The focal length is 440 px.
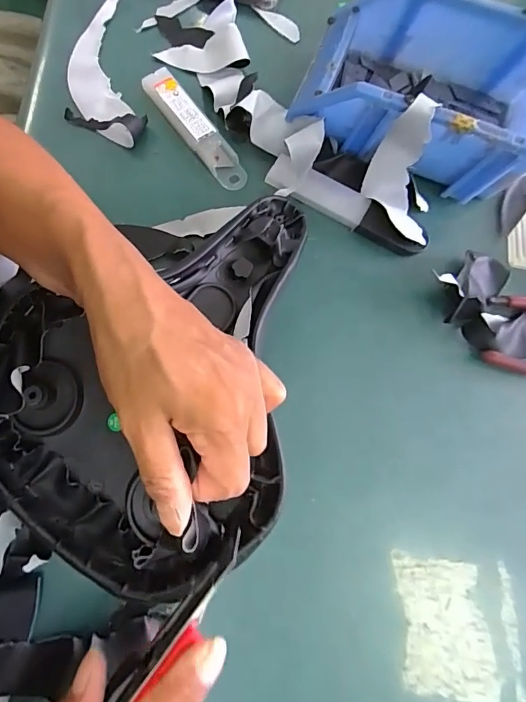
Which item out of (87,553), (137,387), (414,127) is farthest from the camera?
(414,127)

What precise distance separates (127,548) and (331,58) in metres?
0.359

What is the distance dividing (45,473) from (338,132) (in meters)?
0.317

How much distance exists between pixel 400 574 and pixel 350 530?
1.45 inches

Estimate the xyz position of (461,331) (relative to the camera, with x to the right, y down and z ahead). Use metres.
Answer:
(0.137, -0.023, 0.360)

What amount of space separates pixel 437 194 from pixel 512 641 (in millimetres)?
295

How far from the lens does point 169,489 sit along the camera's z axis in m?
0.210

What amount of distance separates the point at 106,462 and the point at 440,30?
0.404 meters

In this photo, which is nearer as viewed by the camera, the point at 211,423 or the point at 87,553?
the point at 211,423

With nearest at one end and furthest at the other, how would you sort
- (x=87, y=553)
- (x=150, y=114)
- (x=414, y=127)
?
1. (x=87, y=553)
2. (x=414, y=127)
3. (x=150, y=114)

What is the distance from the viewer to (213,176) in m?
0.335

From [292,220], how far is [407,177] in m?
0.099

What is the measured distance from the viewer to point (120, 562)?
10.01 inches

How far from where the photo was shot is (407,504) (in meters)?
0.343

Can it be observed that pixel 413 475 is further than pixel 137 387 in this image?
Yes

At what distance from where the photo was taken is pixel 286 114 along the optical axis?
33.3cm

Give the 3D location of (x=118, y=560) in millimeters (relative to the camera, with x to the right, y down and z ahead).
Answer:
(-82, 106, 254)

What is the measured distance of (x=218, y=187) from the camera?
33.7 cm

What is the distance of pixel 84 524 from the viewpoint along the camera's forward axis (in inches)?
10.13

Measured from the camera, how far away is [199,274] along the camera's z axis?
0.276 metres

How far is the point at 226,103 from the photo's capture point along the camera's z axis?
1.102 ft

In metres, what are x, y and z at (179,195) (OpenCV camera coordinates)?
(-0.071, -0.132, 0.340)

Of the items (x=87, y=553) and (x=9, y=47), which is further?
(x=9, y=47)
